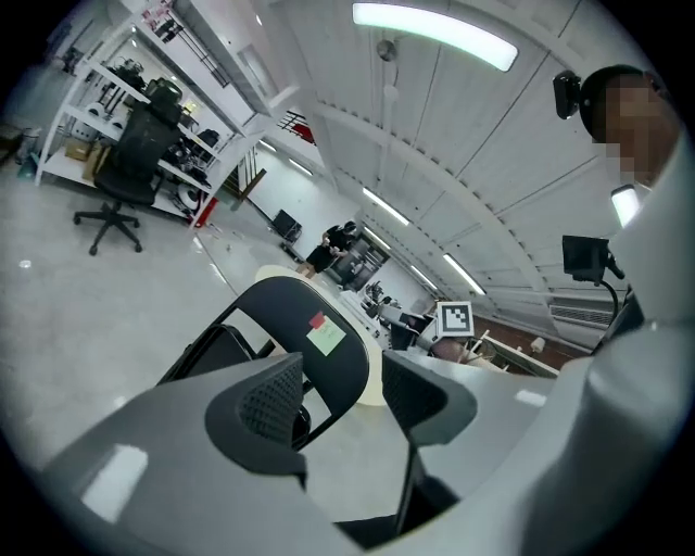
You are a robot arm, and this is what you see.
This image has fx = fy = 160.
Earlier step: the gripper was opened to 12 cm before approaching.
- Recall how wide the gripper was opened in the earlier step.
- The gripper was opened to 12 cm.
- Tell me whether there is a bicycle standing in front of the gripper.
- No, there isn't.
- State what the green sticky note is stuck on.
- The black chair's backrest.
- Estimate the depth separation of the point at column 232, row 230 relative to the point at column 444, row 200. Tell me briefly.
- About 0.61 metres further away.
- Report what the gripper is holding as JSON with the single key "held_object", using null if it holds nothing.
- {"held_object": null}
